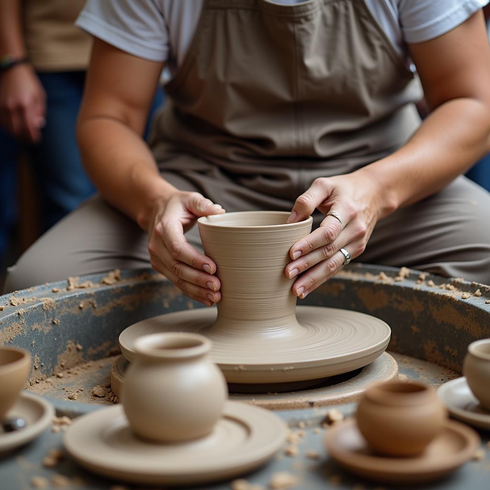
Between the small clay dish seen at [175, 458] and the brown terracotta pot seen at [253, 272], the nearer to the camera turns out to be the small clay dish.
From the camera, the spot at [274, 58] is more distant than the small clay pot seen at [172, 388] by 0.59 metres.
The vector from the small clay pot seen at [172, 388] to the small clay dish seen at [175, 458] has a length of 0.07 metres.
The distance from the camera to the spot at [270, 187] is 1.73 metres.
